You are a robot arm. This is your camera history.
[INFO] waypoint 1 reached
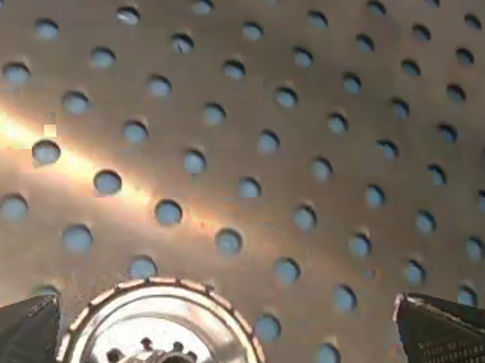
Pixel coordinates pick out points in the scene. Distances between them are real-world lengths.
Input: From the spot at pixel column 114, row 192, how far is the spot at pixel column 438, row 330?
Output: 117 mm
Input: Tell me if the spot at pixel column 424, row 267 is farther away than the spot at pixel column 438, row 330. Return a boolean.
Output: true
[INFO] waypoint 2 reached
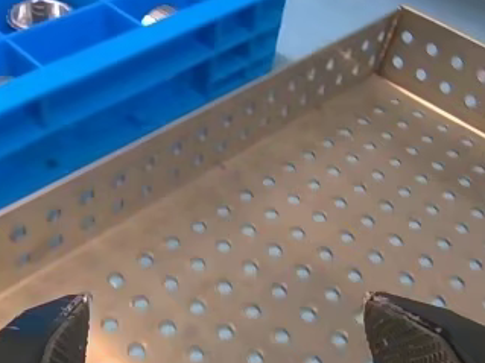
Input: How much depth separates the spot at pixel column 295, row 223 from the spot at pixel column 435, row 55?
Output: 73 mm
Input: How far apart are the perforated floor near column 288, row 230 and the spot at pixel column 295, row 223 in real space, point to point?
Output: 5 mm
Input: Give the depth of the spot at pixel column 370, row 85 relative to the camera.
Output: 370 mm
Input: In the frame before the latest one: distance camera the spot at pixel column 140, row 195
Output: 188 mm
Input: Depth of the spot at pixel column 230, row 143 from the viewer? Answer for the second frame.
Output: 300 mm
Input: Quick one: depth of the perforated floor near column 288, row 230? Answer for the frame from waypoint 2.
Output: 280 mm
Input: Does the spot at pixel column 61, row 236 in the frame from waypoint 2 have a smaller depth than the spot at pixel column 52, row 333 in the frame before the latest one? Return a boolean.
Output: false
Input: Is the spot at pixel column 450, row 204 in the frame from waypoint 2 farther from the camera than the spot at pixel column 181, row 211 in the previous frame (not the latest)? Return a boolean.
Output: true
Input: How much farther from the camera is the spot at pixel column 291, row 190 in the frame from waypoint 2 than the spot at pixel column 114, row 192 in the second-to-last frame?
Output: 113 mm
